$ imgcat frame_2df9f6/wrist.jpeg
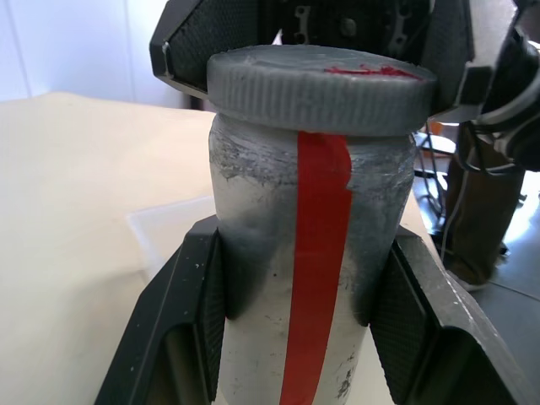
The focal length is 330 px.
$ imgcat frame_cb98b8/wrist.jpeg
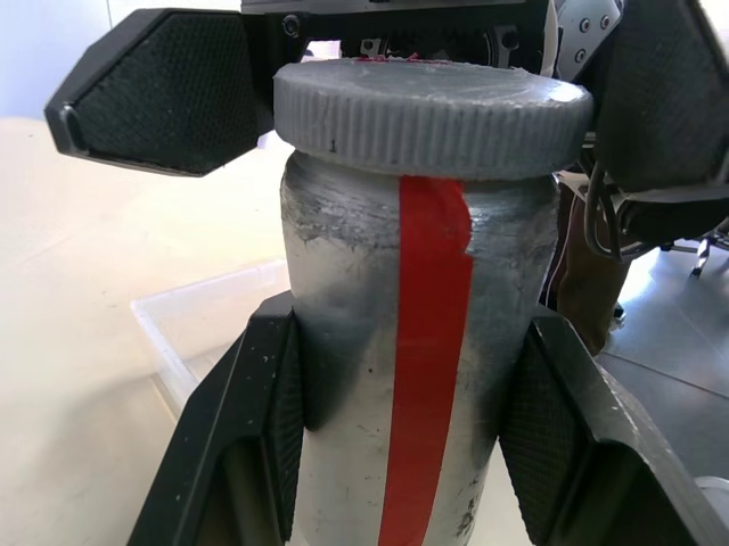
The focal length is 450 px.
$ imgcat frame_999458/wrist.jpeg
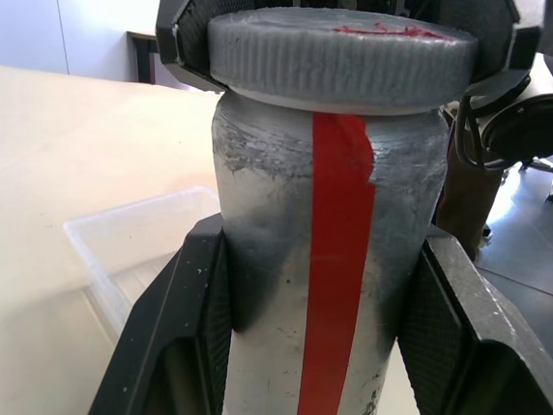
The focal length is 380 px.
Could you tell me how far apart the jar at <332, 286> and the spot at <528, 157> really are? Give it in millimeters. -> 304 millimetres
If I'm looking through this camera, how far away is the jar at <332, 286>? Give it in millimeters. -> 69 millimetres
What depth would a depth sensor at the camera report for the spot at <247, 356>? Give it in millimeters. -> 86 millimetres
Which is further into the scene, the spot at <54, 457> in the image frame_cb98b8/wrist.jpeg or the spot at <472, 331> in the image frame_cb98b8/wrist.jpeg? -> the spot at <54, 457> in the image frame_cb98b8/wrist.jpeg
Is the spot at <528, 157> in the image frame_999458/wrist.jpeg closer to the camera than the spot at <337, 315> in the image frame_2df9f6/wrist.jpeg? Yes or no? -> no
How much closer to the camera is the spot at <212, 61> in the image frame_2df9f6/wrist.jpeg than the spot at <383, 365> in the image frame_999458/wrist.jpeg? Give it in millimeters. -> 26 millimetres
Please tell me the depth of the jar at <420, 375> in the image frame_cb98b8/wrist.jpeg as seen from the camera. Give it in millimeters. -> 68 millimetres
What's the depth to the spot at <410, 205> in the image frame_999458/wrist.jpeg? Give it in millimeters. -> 64 millimetres
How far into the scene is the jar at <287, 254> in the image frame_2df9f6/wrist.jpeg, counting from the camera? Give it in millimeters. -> 66 millimetres
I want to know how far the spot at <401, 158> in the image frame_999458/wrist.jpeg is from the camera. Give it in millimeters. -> 61 millimetres
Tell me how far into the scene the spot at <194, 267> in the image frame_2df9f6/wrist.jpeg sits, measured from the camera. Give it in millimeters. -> 69 millimetres
